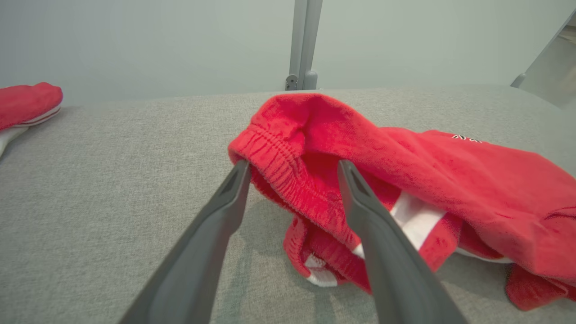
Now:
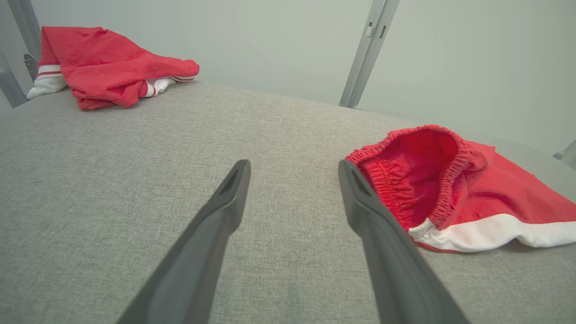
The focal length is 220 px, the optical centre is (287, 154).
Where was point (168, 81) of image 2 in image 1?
[11, 134]
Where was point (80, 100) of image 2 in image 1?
out of view
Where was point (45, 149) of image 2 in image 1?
out of view
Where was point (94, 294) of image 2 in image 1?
out of view
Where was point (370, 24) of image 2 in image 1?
out of view
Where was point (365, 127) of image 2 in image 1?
hidden
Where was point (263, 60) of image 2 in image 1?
[178, 40]
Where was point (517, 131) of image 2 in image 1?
[479, 65]
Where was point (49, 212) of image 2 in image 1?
out of view
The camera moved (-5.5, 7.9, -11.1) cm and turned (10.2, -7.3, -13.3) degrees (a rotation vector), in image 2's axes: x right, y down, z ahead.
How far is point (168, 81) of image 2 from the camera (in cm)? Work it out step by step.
Match in image 1: (11, 134)
Lens distortion: too large to triangulate
Depth ~ 36.1 cm
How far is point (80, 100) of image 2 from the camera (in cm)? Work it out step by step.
Match in image 1: out of view, so can't triangulate
Depth ~ 27.2 cm
